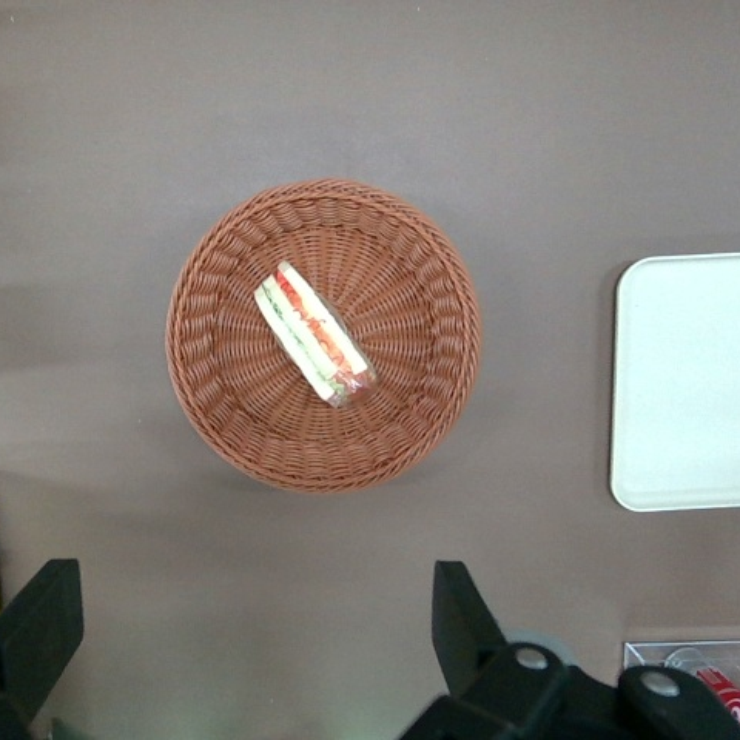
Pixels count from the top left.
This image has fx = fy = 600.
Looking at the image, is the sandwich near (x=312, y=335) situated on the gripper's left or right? With the gripper as reference, the sandwich near (x=312, y=335) sits to the right.
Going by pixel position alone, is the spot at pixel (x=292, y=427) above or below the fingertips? In the photo, the spot at pixel (x=292, y=427) is above the fingertips.
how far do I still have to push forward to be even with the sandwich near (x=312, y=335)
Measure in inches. The along-axis distance from the fingertips to the sandwich near (x=312, y=335) works out to 14 inches.
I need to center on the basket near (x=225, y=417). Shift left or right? Compared with the jaws, the basket near (x=225, y=417) is off to the left.
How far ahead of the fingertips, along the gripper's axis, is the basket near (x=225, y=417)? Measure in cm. The remaining forward travel before the fingers are even with the basket near (x=225, y=417) is 43 centimetres.
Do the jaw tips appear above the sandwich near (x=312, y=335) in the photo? No.
